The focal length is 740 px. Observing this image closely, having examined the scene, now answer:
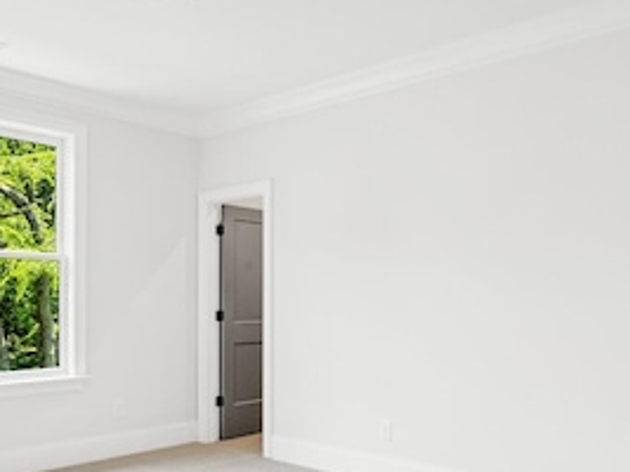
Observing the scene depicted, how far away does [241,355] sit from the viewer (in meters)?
6.55

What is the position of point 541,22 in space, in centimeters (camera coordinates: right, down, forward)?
(124, -115, 414)

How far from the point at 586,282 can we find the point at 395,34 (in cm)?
178

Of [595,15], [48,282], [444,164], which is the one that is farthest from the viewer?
[48,282]

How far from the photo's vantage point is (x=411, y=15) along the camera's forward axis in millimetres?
4121

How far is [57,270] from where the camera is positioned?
18.3 feet

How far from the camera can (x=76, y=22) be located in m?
4.28

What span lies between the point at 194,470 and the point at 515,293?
8.54ft

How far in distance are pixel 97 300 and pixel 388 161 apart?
2449 millimetres

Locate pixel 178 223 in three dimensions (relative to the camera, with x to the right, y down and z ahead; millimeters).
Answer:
(-1129, -91, 6264)

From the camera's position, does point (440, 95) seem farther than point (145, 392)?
No

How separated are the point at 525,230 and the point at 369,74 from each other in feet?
5.07

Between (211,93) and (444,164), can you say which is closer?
(444,164)

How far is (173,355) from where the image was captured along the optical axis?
614cm

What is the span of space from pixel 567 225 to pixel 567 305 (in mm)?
438

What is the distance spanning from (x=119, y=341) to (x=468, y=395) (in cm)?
281

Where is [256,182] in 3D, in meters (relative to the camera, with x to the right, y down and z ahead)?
(-0.45, -0.40, 5.90)

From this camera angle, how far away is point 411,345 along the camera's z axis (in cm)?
477

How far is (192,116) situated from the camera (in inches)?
248

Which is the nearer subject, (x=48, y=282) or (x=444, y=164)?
(x=444, y=164)

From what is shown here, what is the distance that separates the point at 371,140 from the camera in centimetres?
511

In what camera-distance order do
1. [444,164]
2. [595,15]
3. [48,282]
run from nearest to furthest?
[595,15] < [444,164] < [48,282]

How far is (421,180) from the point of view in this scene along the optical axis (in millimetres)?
4794
